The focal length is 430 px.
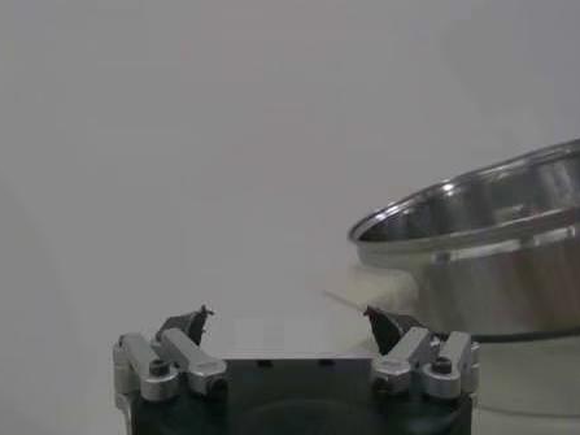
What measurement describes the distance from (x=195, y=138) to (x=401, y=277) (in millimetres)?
409

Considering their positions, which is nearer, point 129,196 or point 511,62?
point 129,196

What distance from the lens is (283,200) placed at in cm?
64.6

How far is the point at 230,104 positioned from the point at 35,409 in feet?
1.71

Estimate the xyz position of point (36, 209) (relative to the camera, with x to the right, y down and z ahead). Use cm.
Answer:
(-35.2, -1.1, 57.1)

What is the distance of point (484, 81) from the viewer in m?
0.69

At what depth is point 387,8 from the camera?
26.13 inches

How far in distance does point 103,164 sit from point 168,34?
0.21m

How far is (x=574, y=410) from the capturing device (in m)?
0.26

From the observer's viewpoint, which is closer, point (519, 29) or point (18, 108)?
point (18, 108)

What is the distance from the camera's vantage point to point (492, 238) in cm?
25.2

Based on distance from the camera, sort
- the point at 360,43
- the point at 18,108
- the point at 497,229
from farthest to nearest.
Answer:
the point at 360,43 > the point at 18,108 > the point at 497,229

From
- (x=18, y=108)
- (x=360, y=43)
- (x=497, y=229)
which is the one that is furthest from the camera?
(x=360, y=43)

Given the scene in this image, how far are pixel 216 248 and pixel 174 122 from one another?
7.55 inches

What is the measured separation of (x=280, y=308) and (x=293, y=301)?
0.02 metres

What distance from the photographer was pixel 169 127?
604mm

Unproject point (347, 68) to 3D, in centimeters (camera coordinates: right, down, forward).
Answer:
(8.6, -22.7, 65.5)

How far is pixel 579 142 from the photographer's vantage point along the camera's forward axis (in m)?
0.44

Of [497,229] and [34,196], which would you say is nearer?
[497,229]

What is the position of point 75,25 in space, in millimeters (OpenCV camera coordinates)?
(-295, -264, 568)

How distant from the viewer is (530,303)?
0.823 feet

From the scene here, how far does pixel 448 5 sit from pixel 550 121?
25.2 cm

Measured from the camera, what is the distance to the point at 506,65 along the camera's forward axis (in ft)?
2.30
